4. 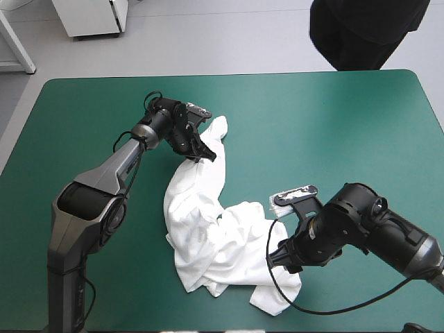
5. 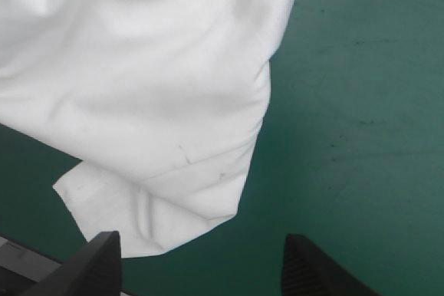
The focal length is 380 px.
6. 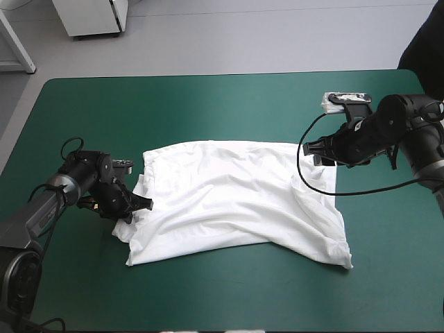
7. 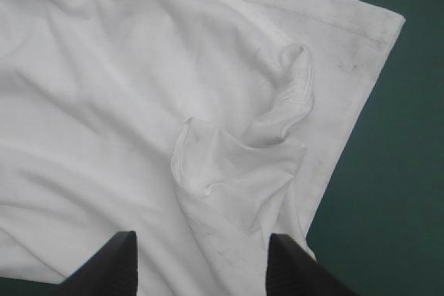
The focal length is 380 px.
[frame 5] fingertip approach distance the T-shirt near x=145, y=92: 10 cm
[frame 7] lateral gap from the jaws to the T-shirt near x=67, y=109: 11 cm to the left
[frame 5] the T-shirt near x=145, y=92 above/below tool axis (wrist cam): 4 cm up
